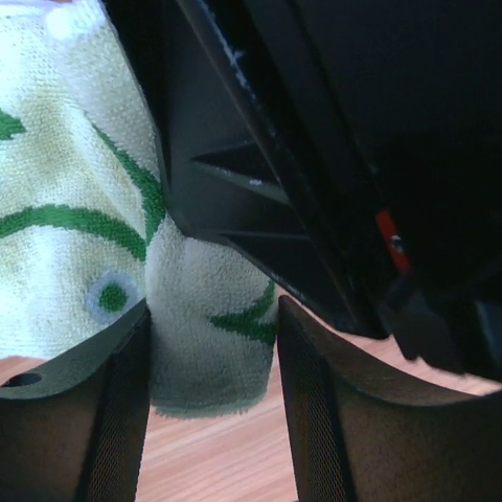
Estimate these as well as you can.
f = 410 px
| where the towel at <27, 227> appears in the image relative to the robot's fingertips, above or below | Above. |
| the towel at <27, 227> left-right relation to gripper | Left. |
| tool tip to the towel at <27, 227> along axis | 0.021 m. |
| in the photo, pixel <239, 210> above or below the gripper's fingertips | Above. |
